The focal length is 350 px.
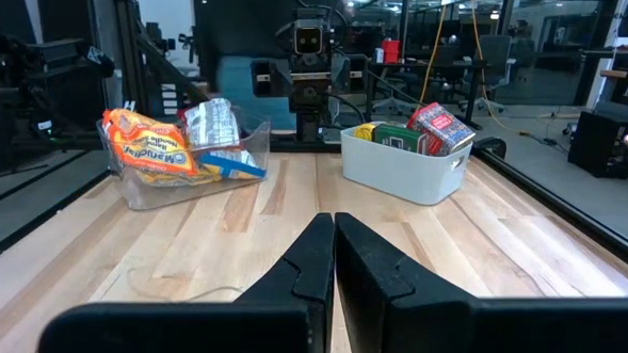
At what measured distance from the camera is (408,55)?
4415mm

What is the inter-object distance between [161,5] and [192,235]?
2756mm

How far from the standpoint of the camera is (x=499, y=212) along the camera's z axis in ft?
1.713

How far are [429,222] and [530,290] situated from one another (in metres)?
0.150

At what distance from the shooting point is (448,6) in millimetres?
4215

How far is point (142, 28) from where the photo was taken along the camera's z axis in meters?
0.679

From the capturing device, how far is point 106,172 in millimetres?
626

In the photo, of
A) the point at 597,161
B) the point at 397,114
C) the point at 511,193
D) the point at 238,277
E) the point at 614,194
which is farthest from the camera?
the point at 397,114

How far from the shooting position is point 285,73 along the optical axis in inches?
22.80

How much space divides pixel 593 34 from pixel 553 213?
5536mm

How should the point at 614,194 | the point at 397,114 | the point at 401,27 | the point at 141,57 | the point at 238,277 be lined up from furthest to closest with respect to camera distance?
the point at 397,114
the point at 401,27
the point at 614,194
the point at 141,57
the point at 238,277

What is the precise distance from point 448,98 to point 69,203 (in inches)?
199.37

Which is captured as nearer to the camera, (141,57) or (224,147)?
(224,147)

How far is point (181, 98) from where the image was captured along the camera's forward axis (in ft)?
2.591

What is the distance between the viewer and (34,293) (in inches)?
13.40

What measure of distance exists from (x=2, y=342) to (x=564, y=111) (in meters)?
6.012

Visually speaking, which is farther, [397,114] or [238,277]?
[397,114]

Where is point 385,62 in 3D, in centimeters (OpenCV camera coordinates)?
(80.3, -128.8, 391.4)

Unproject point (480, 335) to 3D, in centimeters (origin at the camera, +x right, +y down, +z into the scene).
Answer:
(1.8, 1.7, 3.7)

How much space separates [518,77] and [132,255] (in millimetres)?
5618

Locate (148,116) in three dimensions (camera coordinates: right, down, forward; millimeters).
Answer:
(-358, -129, 742)

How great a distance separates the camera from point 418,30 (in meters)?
4.238

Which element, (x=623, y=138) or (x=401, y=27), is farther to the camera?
(x=401, y=27)
